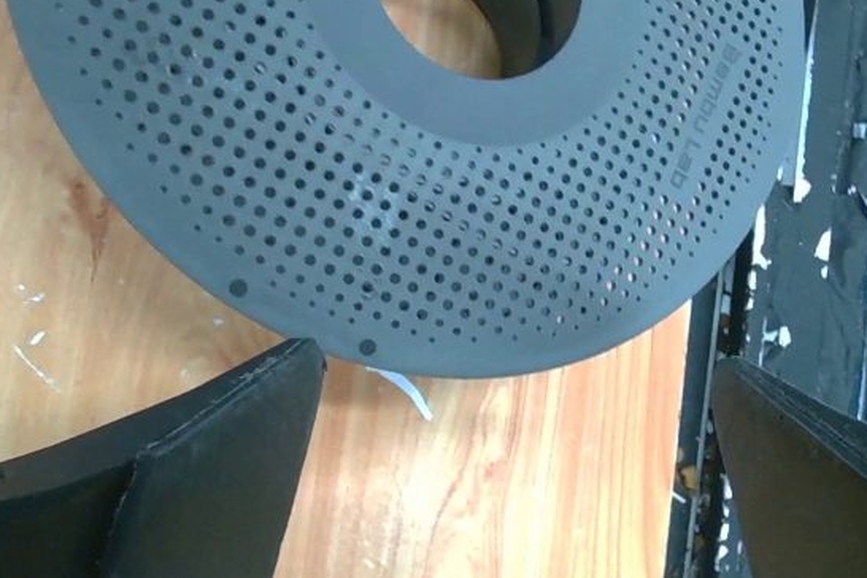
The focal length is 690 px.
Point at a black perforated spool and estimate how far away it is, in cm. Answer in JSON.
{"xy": [456, 223], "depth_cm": 15.9}
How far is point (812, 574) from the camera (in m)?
0.096
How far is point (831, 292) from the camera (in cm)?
29.1
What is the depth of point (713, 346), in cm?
27.6
